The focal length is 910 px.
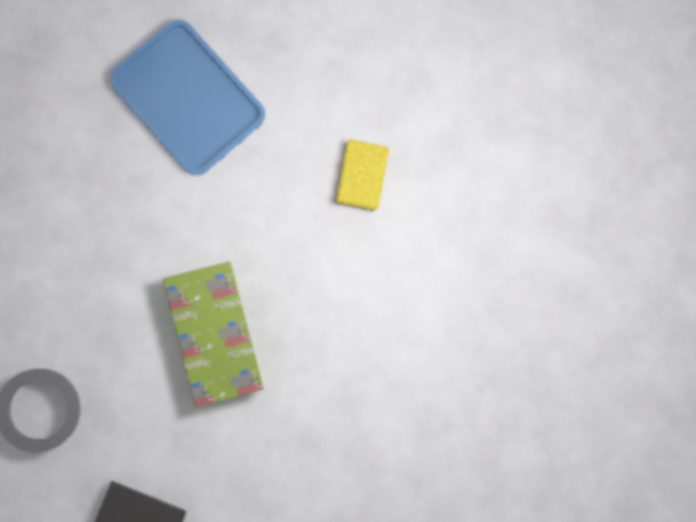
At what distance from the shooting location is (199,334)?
116.1 cm

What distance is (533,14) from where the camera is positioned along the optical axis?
1.342 meters

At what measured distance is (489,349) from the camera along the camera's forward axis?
127.7cm

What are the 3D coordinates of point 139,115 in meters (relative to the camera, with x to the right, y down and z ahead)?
(-0.281, -0.197, 1.199)

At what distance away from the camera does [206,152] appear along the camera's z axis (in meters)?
1.223

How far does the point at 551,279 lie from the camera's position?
130.6 cm

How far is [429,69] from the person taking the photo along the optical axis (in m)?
1.303

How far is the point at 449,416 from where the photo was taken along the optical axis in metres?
1.256

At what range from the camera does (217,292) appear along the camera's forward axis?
1172 millimetres

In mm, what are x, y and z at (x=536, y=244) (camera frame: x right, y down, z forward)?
(257, -24, 1307)

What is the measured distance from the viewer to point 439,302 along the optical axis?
1270mm
